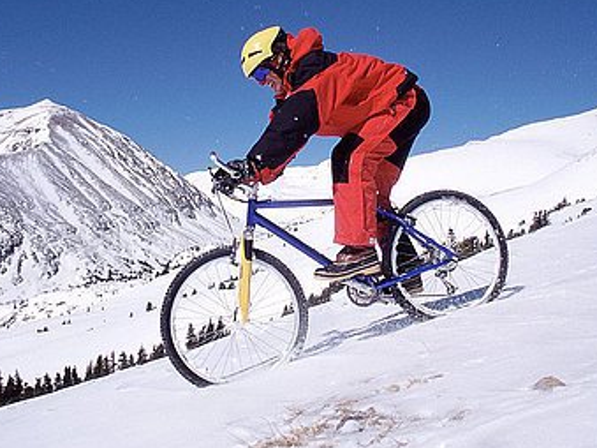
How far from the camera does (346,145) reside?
554 cm

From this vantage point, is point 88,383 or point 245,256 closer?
point 245,256

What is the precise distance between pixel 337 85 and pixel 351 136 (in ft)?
2.03

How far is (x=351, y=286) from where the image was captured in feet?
18.6

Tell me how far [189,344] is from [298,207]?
168 centimetres

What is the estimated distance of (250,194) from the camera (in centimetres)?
522

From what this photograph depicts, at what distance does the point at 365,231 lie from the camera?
533 centimetres

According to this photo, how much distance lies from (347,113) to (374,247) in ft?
4.39

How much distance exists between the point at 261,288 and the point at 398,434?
8.86 ft

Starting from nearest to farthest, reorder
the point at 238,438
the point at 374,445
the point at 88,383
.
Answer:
the point at 374,445, the point at 238,438, the point at 88,383

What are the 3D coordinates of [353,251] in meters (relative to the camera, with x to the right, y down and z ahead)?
(0.53, 0.26, 5.46)

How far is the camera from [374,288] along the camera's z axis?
5579 millimetres

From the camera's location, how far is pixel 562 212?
21.2m

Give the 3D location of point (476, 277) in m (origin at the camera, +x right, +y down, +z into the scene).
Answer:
(1.98, 0.59, 6.23)

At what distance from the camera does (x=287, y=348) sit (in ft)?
17.3

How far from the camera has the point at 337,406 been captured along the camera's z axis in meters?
3.42

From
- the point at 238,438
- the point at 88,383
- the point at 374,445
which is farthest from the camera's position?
the point at 88,383

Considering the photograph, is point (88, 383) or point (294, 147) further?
point (88, 383)

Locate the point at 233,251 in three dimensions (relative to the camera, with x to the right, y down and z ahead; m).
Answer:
(-0.61, 0.25, 5.30)

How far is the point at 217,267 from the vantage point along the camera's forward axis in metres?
5.26

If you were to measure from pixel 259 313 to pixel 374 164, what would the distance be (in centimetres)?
178

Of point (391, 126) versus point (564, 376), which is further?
point (391, 126)

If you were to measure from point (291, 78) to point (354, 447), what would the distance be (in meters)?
3.41
